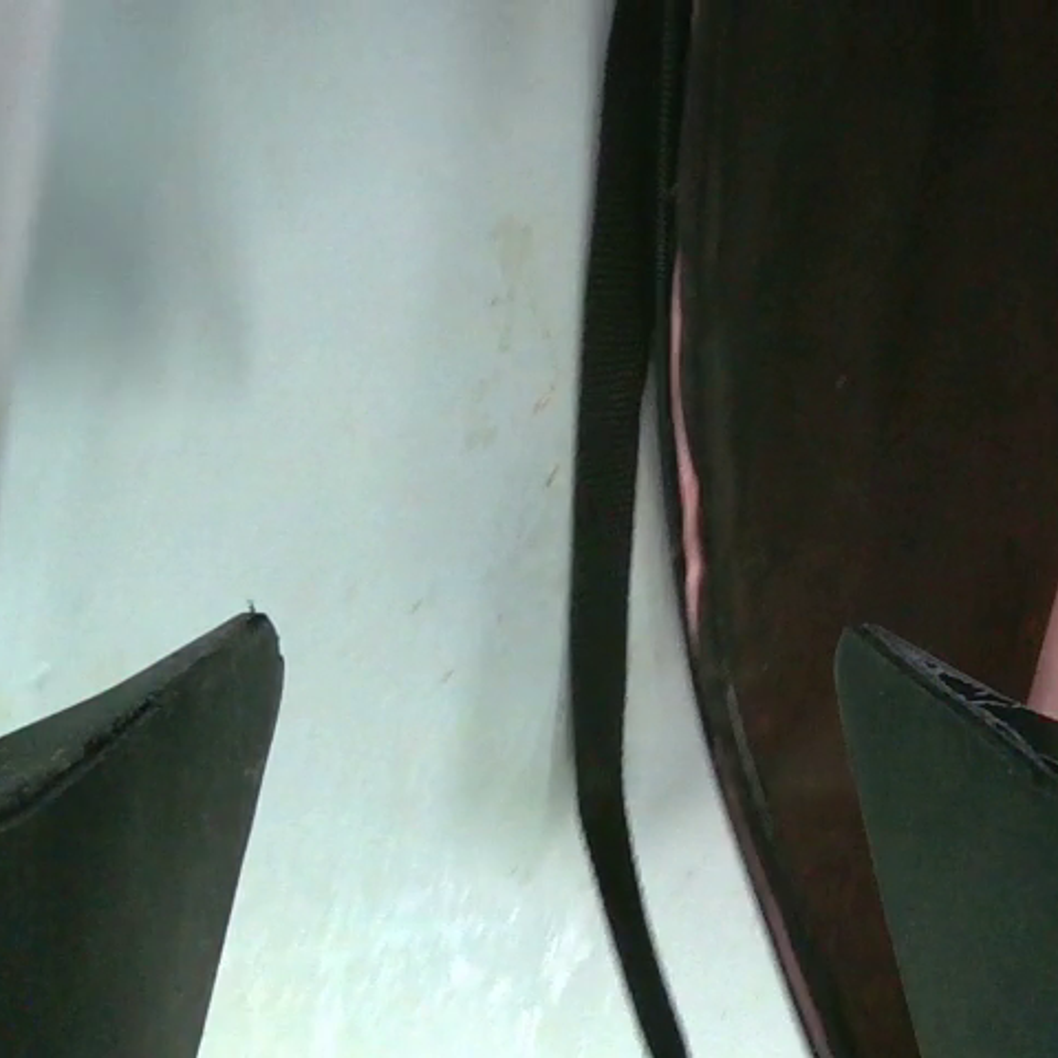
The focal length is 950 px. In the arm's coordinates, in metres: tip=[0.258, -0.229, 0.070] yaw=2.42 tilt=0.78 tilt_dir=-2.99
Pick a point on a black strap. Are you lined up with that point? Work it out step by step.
Black strap: pixel (629, 236)
Where the gripper would land if lowered vertically: (393, 537)
Gap right in the image ≈ 0.058 m
Gap up in the image ≈ 0.059 m
Image right, in the arm's axes = (cos(yaw), sin(yaw)) = (cos(2.42), sin(2.42)) = (-0.751, 0.661)
Image up, in the arm's axes = (-sin(yaw), cos(yaw)) = (-0.661, -0.751)
Move = gap right × image right + gap up × image up = 0.058 × (-0.751, 0.661) + 0.059 × (-0.661, -0.751) = (-0.083, -0.006) m
Goal = tip + move = (0.258, -0.229) + (-0.083, -0.006) = (0.175, -0.235) m
Distance to move = √((-0.083)² + (-0.006)²) = 0.083 m
Lined up (within 0.02 m)? 0.083 ≥ 0.02, so no
